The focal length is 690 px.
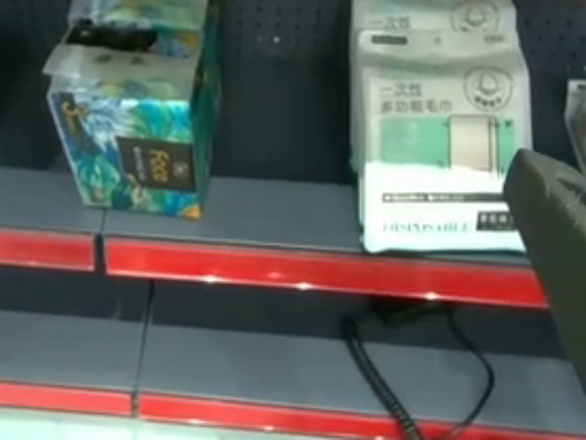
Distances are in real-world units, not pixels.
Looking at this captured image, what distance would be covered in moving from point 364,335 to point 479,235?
41.7 cm

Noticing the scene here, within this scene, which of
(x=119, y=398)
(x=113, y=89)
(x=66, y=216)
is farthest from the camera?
(x=119, y=398)

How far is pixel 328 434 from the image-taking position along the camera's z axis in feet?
3.614

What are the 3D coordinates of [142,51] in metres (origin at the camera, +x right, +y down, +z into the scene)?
(-0.138, -0.155, 0.627)

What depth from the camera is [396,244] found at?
2.421ft

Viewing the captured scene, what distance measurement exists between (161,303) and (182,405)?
0.534ft

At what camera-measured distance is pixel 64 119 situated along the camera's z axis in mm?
626

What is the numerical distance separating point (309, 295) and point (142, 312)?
27.0cm

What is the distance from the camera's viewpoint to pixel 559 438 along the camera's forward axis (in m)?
1.093

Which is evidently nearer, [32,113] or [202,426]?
[32,113]

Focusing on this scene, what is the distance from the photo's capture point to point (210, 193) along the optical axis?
0.786m

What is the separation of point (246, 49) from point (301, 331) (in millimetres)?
455

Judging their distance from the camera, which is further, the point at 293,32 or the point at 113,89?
the point at 293,32

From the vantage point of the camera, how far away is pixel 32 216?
0.745m

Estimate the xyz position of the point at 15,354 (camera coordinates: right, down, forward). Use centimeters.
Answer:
(-43.5, 21.4, 105.0)

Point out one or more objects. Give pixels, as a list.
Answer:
- black cable (362, 364)

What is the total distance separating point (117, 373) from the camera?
3.445ft

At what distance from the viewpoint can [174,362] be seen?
1068mm
